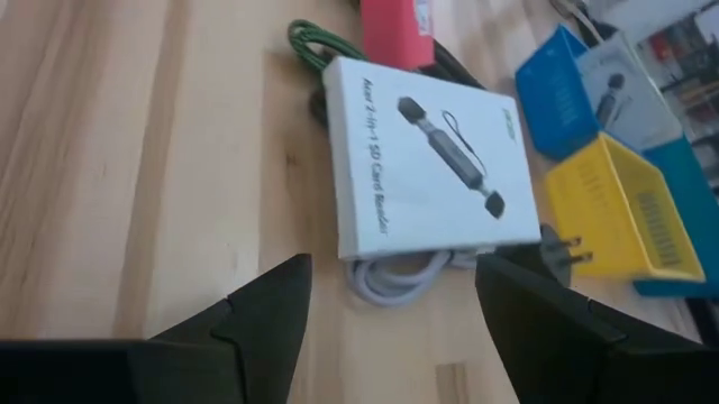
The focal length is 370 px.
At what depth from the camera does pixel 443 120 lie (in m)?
0.177

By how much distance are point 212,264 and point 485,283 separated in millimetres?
93

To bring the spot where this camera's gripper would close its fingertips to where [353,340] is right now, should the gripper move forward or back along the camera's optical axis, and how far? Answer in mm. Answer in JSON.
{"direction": "forward", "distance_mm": 47}

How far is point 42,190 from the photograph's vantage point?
108 mm

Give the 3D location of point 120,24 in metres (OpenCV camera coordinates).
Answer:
(-0.093, -0.070, 0.140)

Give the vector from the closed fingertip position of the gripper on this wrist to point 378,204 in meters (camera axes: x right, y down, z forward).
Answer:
(-0.004, -0.018, 0.040)

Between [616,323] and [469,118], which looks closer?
[616,323]

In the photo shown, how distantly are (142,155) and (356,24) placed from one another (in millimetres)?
162

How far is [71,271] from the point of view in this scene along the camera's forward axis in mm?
106

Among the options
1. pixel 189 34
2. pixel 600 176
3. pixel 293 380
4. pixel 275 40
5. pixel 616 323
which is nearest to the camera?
pixel 616 323

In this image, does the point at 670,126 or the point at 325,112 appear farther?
the point at 670,126

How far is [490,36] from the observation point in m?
0.370

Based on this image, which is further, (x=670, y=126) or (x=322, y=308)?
(x=670, y=126)

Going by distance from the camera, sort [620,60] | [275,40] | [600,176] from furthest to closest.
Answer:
[620,60]
[600,176]
[275,40]

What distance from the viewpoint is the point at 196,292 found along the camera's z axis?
0.410 feet

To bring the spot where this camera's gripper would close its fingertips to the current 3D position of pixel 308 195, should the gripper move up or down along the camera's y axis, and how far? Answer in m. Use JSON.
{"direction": "up", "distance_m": 0.022}

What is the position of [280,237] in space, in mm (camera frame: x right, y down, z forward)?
(-33, 14, 151)

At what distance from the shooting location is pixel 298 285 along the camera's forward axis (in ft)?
0.291

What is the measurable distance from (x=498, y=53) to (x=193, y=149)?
1.090 feet

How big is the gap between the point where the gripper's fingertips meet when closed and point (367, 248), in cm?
3.4

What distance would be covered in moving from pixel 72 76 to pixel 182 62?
40mm

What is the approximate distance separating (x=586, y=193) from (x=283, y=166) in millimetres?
248

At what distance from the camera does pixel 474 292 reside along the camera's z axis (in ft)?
0.711

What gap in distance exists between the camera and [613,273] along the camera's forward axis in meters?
0.269

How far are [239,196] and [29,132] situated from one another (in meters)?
0.067

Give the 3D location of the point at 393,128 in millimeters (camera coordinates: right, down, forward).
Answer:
(14, -33, 160)

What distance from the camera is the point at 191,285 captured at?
0.125m
